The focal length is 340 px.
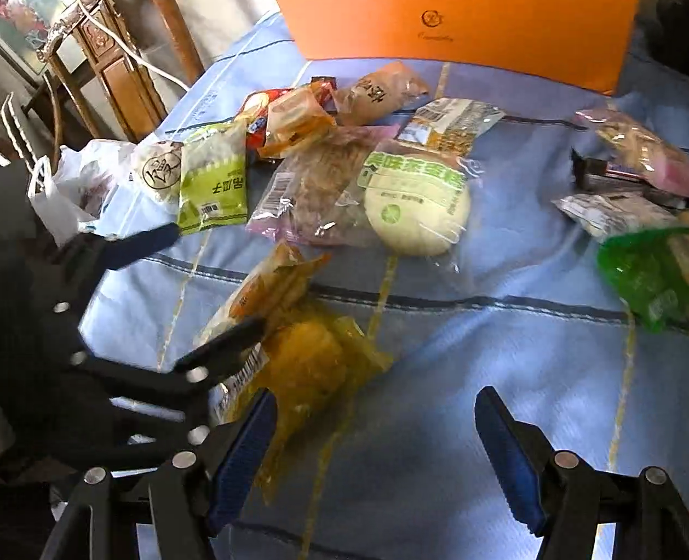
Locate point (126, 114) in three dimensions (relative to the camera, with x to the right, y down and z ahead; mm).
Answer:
(-537, -406, 623)

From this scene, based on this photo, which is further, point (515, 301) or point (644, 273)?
point (515, 301)

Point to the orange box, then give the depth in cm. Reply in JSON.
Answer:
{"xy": [458, 25], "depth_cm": 22.2}

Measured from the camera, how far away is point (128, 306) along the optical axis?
10.50 inches

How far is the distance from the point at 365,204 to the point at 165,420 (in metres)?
0.146

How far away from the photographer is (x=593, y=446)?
0.126m

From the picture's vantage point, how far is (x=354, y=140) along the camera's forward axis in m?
0.215

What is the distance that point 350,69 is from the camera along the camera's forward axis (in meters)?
0.301

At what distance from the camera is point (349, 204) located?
0.193 metres

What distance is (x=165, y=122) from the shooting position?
391mm

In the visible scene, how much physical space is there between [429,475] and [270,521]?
0.102 metres

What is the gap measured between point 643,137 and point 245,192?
0.961ft

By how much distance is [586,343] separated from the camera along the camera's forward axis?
14.8 cm

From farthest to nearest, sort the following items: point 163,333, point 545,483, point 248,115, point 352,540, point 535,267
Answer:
point 248,115 → point 163,333 → point 535,267 → point 352,540 → point 545,483

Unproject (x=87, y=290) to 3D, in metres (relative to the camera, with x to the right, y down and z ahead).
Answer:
(-0.145, 0.002, 0.148)

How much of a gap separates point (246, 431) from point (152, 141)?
33.1 centimetres

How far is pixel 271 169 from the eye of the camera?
10.43 inches

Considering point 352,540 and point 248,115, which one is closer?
point 352,540
